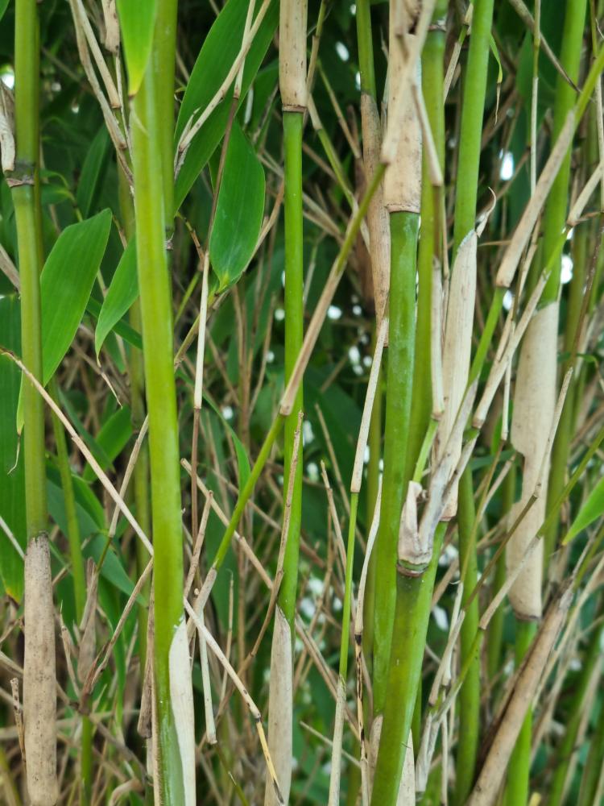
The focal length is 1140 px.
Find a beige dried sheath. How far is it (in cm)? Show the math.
Position in the image: (532, 453)
Edge pixels: (523, 617), (547, 305)
Apparent size = √((547 − 523)² + (617 − 305)²) = 313 px
True size ≈ 15.9 cm
Depth = focal length × true size ÷ apparent size = 1140 × 15.9 ÷ 313 = 57.9 cm
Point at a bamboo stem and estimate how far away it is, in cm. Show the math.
Position in the image: (393, 438)
Edge pixels: (381, 712), (409, 216)
Apparent size = √((409 − 381)² + (712 − 216)²) = 497 px
True size ≈ 20.4 cm
Depth = focal length × true size ÷ apparent size = 1140 × 20.4 ÷ 497 = 46.8 cm
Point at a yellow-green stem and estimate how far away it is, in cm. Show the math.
Position in the image: (160, 424)
Edge pixels: (149, 68), (171, 802)
Apparent size = √((171 − 149)² + (802 − 68)²) = 734 px
True size ≈ 28.6 cm
Depth = focal length × true size ÷ apparent size = 1140 × 28.6 ÷ 734 = 44.4 cm
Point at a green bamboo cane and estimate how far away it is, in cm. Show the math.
Position in the image: (291, 346)
Edge pixels: (291, 628), (295, 112)
Apparent size = √((295 − 291)² + (628 − 112)²) = 516 px
True size ≈ 23.0 cm
Depth = focal length × true size ÷ apparent size = 1140 × 23.0 ÷ 516 = 50.8 cm
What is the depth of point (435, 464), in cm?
44.1
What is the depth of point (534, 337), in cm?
57.4
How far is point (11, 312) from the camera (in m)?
0.620
